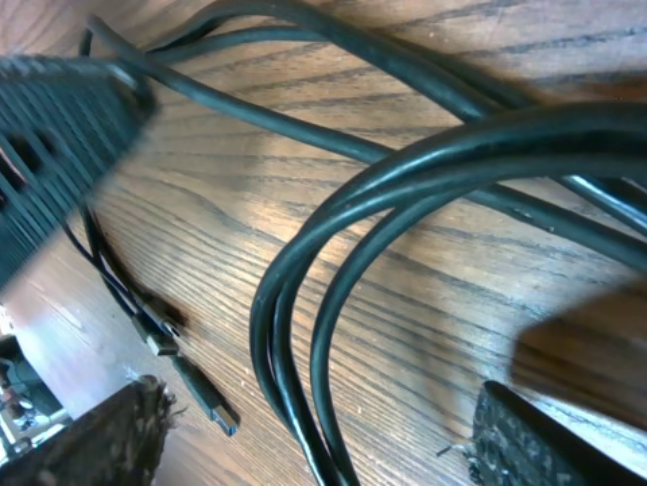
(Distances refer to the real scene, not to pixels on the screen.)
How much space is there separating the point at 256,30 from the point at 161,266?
137mm

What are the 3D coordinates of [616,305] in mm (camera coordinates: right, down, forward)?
(53, 11, 79)

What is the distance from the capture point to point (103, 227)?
25.3 centimetres

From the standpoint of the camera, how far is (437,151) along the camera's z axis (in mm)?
67

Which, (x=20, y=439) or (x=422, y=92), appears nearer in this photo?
(x=422, y=92)

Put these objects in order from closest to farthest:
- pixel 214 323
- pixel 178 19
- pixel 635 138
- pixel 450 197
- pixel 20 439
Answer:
pixel 635 138
pixel 450 197
pixel 178 19
pixel 214 323
pixel 20 439

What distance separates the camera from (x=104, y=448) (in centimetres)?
6.7

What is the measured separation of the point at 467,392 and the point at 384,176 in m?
0.067

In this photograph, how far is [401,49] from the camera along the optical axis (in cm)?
8.5

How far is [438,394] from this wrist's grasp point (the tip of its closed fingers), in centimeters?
3.8

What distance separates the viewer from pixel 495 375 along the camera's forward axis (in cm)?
10.2

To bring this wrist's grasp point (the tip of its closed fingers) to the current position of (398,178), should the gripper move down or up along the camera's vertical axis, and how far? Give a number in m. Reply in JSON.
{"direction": "up", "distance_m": 0.045}

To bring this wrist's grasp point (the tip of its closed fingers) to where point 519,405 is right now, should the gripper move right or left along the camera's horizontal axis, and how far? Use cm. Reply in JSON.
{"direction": "right", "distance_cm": 3.6}

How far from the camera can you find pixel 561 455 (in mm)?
63

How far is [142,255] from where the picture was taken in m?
0.227

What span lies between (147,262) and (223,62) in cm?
12.9

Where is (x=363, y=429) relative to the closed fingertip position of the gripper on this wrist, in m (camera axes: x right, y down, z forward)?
(0.013, 0.028, 0.052)

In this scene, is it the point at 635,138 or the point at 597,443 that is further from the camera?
the point at 597,443

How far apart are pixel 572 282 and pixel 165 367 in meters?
0.241

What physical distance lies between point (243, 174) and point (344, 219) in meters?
0.073

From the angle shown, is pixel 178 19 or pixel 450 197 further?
pixel 178 19

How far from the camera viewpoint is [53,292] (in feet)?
1.366

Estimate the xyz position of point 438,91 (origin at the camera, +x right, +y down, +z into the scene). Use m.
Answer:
(0.021, -0.028, 0.080)

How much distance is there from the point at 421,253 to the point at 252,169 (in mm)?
62

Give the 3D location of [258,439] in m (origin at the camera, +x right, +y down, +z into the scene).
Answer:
(-0.031, 0.093, 0.207)

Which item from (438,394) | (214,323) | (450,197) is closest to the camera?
(450,197)

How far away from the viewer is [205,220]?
170 mm
